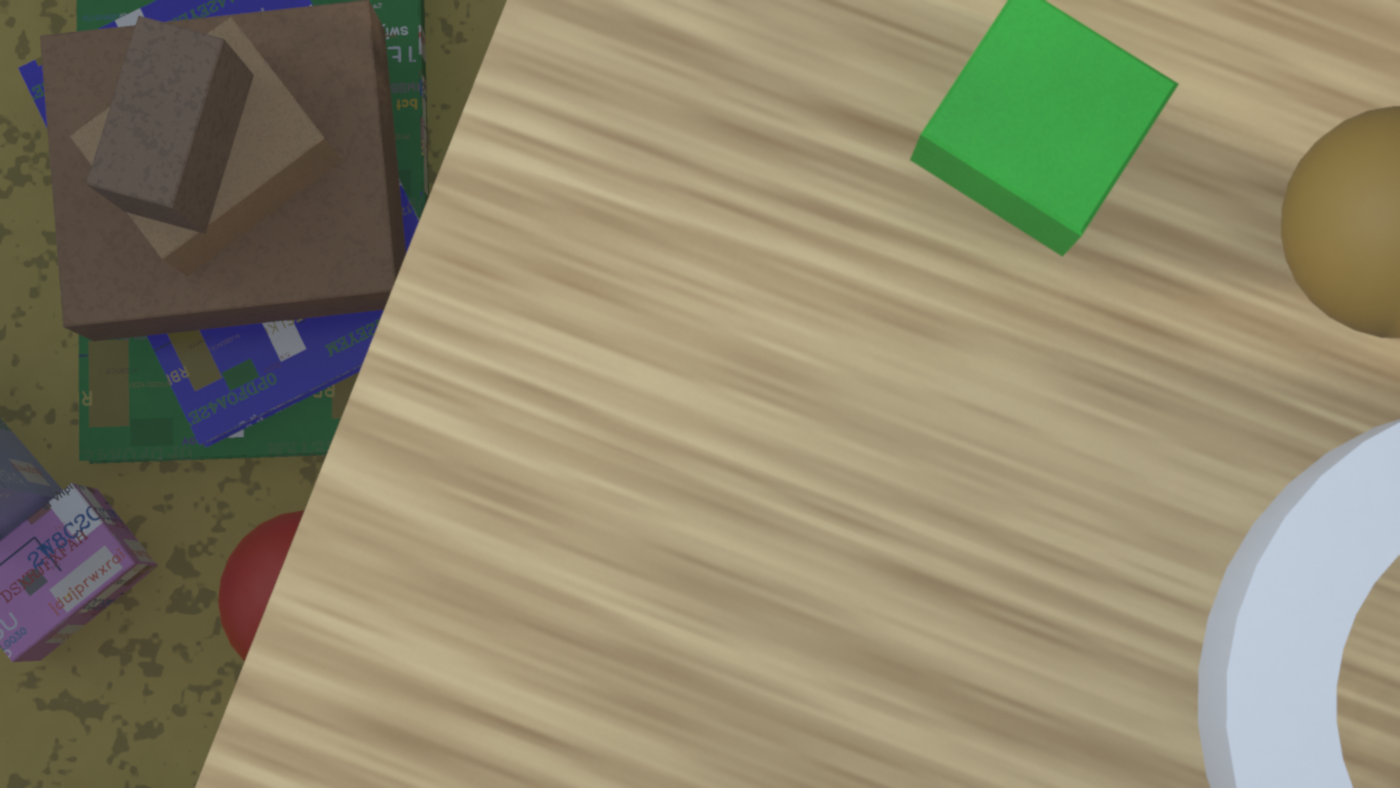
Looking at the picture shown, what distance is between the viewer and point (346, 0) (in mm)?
1045

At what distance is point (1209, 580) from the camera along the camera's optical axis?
1.405 feet

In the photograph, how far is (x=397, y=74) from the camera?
3.414ft

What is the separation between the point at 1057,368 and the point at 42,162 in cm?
73.5

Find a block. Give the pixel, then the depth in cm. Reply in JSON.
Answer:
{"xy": [1042, 121], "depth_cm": 41.3}

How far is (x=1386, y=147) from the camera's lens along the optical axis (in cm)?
39.8

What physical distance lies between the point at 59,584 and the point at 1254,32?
0.694m

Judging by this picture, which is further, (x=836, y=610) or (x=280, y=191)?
(x=280, y=191)

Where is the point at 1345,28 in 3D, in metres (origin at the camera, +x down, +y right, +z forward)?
(-0.072, 0.126, 0.439)

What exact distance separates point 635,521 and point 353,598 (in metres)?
0.056

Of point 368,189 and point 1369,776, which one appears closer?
point 1369,776

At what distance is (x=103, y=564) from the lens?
3.255 feet

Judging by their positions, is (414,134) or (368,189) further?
(414,134)

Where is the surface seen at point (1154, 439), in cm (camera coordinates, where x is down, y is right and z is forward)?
(0.9, 8.7, 43.1)

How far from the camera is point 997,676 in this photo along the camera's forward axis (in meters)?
0.427

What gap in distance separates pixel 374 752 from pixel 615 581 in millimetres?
56

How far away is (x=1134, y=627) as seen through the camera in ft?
1.403

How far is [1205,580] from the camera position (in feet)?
1.405
